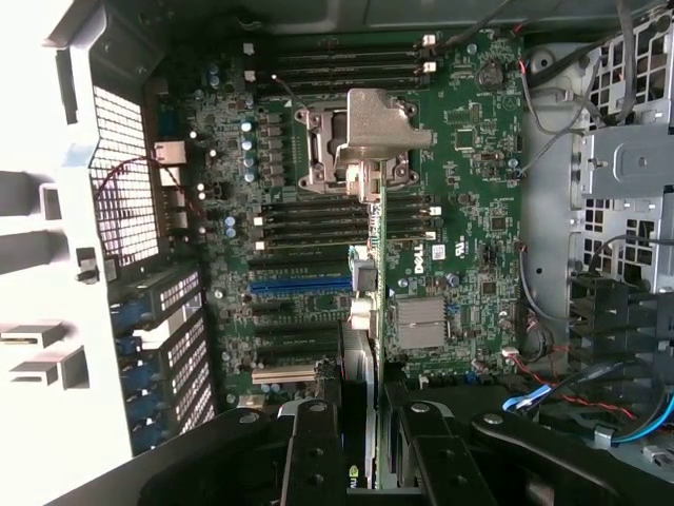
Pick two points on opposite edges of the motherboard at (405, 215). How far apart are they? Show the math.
Physical span ≈ 28.0 cm
Opposite edges: (200, 224), (519, 211)
Span in the image = sqrt((519 - 200)^2 + (224 - 211)^2) = 319 px
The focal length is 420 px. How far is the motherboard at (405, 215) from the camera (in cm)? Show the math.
Distance = focal length * physical span / span in the image = 420 * 28.0 / 319 = 36.9 cm
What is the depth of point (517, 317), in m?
0.379
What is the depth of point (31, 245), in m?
0.351
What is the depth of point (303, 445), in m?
0.086
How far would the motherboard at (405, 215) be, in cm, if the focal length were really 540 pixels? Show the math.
Distance = focal length * physical span / span in the image = 540 * 28.0 / 319 = 47.4 cm
